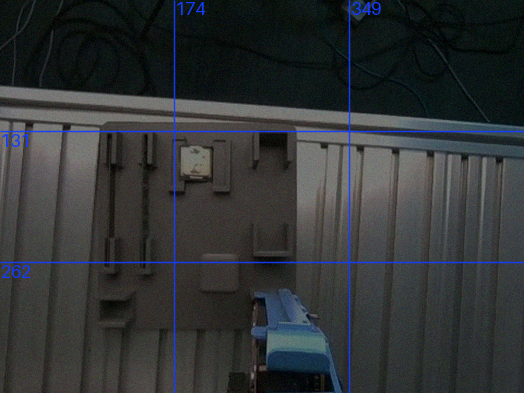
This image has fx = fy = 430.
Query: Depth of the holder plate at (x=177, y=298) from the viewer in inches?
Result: 17.6 inches
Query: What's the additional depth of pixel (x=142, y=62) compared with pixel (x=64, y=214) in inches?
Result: 35.0 inches
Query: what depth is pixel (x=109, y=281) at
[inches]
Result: 17.2 inches
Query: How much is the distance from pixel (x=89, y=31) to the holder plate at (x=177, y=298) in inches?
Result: 46.5 inches
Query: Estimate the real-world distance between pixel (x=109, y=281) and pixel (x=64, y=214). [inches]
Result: 3.6 inches
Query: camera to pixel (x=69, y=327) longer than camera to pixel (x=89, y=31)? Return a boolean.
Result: false
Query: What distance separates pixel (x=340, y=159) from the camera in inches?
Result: 18.9 inches
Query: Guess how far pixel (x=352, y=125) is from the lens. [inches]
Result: 19.0 inches
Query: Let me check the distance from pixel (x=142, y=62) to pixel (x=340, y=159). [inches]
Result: 41.1 inches
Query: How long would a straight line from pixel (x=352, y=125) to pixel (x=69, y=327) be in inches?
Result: 14.8 inches
